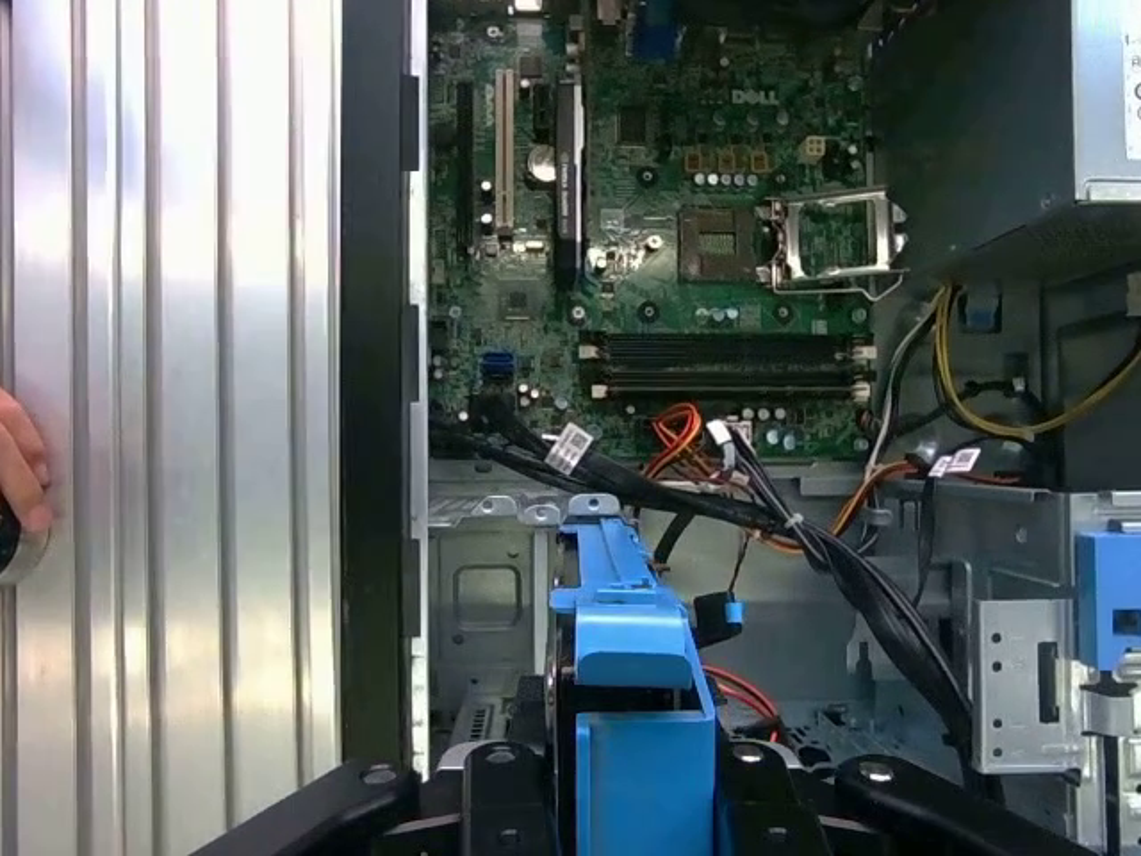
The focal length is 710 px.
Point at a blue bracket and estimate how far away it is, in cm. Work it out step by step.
Position in the image: (1108, 553)
Edge pixels: (1108, 532), (1108, 669)
Size in the image = 669 - 532 = 137 px
Physical size: about 4.7 cm
Depth = focal length * physical size / size in the image = 710 * 4.7 / 137 = 24.4 cm
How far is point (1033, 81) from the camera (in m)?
0.277
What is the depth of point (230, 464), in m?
0.394
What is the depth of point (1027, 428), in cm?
36.2
